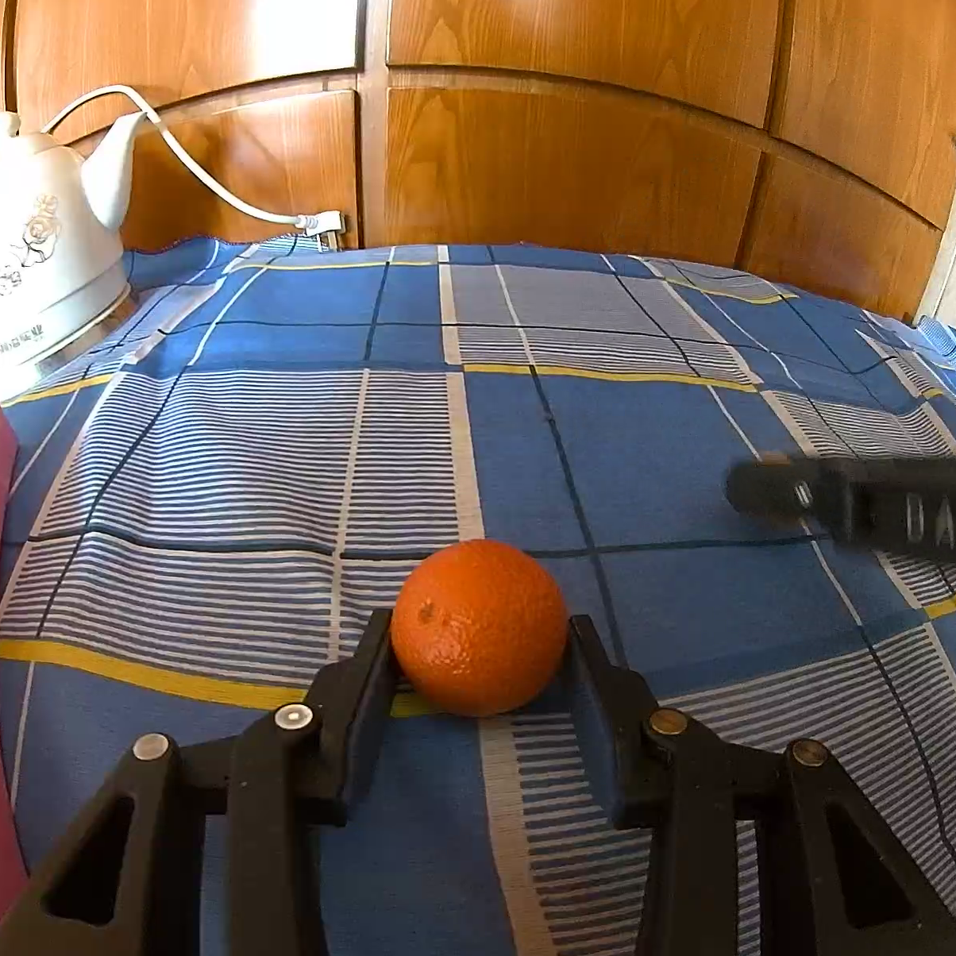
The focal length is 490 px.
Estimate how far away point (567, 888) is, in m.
0.076
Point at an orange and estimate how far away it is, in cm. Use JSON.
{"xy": [478, 614], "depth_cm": 9.4}
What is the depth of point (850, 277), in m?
0.441
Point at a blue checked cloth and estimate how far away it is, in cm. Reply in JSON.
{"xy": [240, 474], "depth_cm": 15.8}
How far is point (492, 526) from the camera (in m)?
0.154
